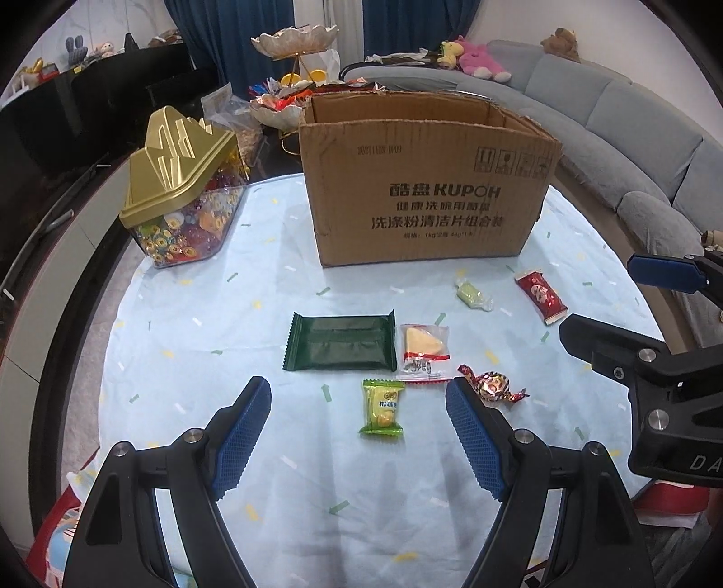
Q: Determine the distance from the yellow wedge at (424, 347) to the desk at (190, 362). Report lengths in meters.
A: They're about 0.214 meters apart.
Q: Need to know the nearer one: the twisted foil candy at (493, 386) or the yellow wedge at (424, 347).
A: It's the twisted foil candy.
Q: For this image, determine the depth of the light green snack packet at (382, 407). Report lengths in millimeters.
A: Around 187 millimeters.
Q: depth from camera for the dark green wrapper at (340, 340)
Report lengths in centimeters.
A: The dark green wrapper at (340, 340) sits about 22.6 centimeters away.
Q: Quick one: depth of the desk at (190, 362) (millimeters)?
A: 227 millimeters or so.
